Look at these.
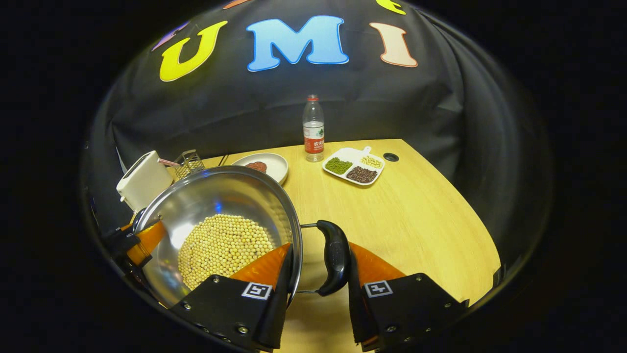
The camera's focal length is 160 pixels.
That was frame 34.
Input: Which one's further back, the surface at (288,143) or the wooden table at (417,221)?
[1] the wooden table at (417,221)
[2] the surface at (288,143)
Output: 2
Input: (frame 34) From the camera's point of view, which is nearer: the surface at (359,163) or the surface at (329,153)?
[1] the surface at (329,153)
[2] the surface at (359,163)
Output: 2
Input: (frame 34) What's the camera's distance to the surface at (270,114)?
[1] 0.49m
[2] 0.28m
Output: 1
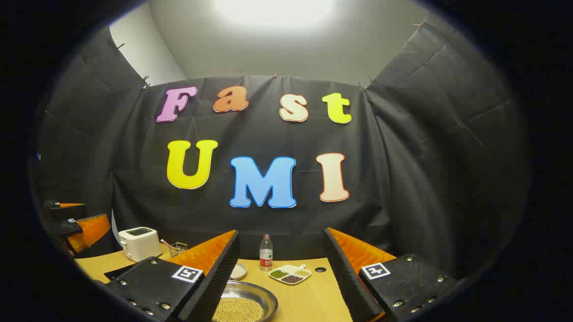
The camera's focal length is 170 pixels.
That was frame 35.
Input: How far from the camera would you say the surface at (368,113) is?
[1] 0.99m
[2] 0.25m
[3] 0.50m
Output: 1
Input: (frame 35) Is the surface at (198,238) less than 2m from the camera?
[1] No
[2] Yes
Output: 2
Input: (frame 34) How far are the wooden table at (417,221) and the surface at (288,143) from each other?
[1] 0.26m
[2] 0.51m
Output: 2
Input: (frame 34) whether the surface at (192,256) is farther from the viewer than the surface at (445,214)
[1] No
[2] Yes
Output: 1
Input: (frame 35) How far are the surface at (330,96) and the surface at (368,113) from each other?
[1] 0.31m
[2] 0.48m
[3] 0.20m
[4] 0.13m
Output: 1
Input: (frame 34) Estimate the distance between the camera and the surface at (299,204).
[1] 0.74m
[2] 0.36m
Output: 2
